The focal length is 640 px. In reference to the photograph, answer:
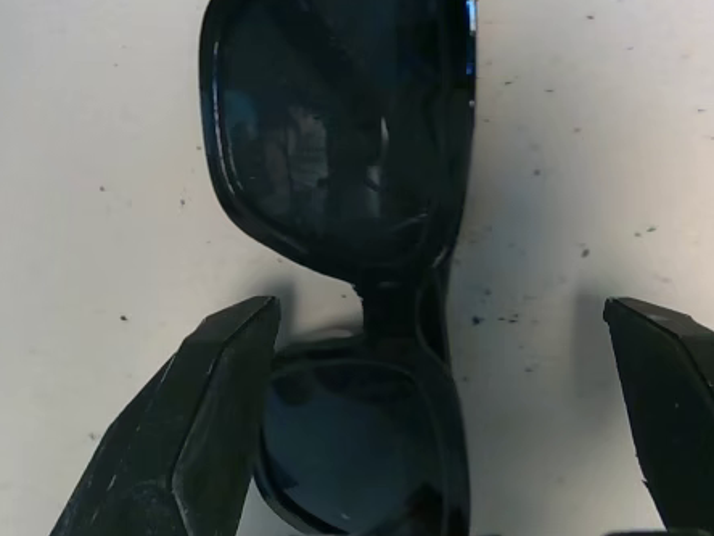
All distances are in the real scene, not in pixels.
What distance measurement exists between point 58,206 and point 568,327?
0.114 m

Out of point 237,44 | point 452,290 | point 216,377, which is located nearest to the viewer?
point 216,377

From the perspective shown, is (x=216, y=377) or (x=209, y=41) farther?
(x=209, y=41)

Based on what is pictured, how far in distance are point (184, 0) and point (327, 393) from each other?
83 millimetres

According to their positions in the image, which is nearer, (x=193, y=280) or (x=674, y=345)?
(x=674, y=345)

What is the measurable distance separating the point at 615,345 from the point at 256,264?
0.075 meters

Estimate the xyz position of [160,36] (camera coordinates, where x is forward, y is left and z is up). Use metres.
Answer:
(0.119, 0.036, 0.043)

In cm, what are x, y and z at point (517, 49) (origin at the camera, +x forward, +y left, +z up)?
(12.4, -3.2, 4.3)

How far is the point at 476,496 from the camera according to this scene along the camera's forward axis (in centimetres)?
16.6

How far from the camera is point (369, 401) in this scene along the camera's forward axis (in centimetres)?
13.7

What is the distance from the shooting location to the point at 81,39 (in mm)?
119

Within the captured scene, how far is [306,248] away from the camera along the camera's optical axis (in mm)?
133

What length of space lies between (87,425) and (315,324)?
59 millimetres

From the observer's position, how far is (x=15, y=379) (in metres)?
0.145

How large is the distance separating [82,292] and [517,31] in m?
0.104

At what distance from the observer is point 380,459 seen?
0.142 m

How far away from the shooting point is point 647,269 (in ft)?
0.469

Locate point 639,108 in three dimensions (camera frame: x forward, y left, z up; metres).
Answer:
(0.129, -0.059, 0.033)

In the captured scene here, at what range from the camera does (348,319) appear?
143 mm

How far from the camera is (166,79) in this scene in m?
0.122

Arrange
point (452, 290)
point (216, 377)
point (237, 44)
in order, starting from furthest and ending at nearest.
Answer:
point (452, 290) > point (237, 44) > point (216, 377)

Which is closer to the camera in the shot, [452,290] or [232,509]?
[232,509]
